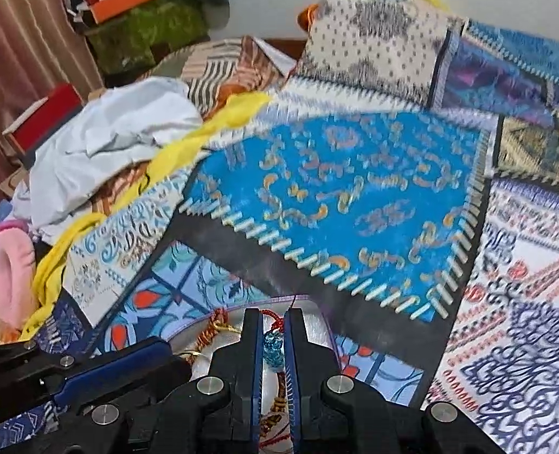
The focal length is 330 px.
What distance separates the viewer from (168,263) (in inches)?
8.72

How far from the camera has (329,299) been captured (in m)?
0.201

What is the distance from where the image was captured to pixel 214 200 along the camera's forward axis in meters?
0.244

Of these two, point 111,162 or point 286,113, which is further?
point 111,162

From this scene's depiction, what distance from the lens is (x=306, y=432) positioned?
6.7 centimetres

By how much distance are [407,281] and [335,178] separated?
3.98 inches

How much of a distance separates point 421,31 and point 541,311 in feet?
1.528

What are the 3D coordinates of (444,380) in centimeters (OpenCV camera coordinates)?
(9.1, 8.2, 15.3)

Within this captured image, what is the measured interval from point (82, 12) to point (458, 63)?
1.541 metres

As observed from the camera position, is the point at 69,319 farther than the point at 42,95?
No

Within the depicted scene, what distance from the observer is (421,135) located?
1.014 feet

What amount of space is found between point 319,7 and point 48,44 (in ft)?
4.766

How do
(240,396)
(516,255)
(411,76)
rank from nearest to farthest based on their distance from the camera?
(240,396) < (516,255) < (411,76)

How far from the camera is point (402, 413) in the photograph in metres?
0.070

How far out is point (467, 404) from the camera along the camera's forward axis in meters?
0.127

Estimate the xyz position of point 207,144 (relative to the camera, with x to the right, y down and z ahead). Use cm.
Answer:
(-8.8, -10.3, 40.3)

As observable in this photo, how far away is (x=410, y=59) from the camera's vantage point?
43.1 cm
